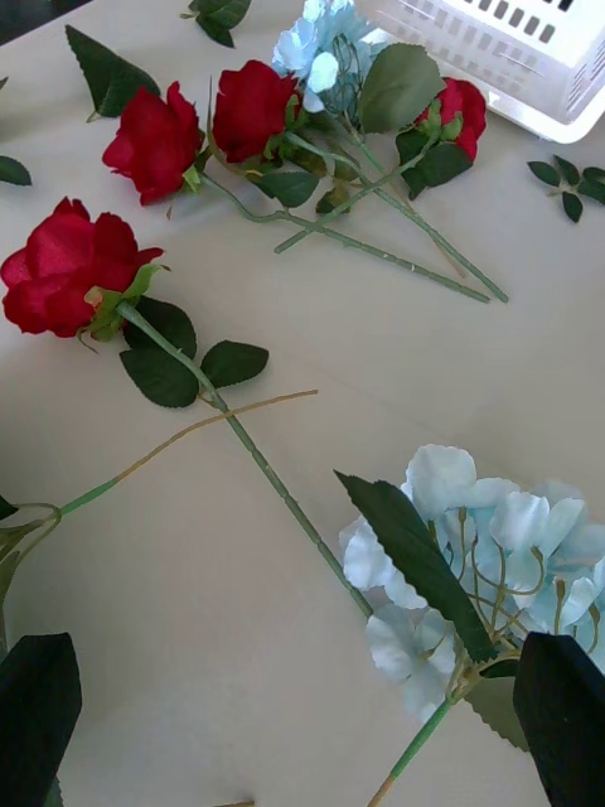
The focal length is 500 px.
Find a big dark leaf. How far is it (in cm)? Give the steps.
Position in the image: (393, 520)
Edges: (369, 483), (486, 660)
Size in the image = √((486 - 369)² + (660 - 483)²) = 212 px
True size ≈ 9.1 cm
Distance = focal length × true size / size in the image = 500 × 9.1 / 212 = 21.5 cm
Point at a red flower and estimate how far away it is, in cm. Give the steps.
Position in the image: (151, 144)
Edges: (135, 185), (179, 93)
Size in the image = √((179 - 135)² + (185 - 93)²) = 102 px
True size ≈ 7.4 cm
Distance = focal length × true size / size in the image = 500 × 7.4 / 102 = 36.3 cm
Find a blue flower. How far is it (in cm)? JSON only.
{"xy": [328, 52], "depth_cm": 44.0}
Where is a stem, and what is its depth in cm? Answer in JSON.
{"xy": [125, 309], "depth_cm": 29.8}
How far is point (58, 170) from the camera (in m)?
0.39
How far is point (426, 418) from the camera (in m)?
0.36
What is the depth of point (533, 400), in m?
0.40
